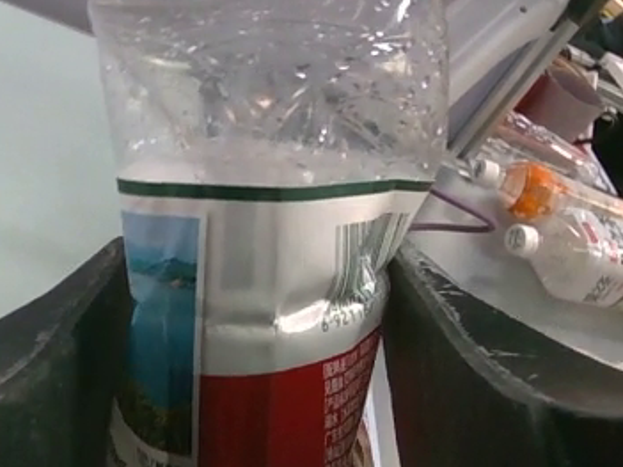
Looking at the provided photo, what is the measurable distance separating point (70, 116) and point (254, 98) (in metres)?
0.505

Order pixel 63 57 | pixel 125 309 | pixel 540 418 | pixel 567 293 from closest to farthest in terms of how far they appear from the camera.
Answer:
pixel 540 418
pixel 125 309
pixel 63 57
pixel 567 293

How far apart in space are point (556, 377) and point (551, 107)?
916 millimetres

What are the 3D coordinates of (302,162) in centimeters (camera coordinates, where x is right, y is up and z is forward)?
(-0.2, 1.1, 10.6)

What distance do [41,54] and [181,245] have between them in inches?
22.50

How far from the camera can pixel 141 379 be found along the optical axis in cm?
11.2

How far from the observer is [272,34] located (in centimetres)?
10.8

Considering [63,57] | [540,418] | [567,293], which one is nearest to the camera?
[540,418]

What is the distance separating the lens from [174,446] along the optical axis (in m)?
0.110

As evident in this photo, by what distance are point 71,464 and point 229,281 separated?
0.113 feet

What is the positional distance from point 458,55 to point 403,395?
15.26 inches

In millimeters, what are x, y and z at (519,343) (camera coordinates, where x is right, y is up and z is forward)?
(27, -14, 94)

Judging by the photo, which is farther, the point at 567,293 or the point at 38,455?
the point at 567,293

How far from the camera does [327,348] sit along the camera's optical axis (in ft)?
0.362

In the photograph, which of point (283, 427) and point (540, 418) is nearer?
point (540, 418)

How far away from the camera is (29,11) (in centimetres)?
69.2

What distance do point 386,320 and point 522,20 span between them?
1.303ft

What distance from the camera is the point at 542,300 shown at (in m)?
0.713

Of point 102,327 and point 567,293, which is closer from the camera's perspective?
point 102,327

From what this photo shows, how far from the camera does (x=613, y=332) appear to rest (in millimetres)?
736

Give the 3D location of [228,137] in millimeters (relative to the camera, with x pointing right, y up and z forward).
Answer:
(-13, 15, 105)

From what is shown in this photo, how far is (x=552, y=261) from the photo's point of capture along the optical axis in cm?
70.7

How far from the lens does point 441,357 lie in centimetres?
10.0
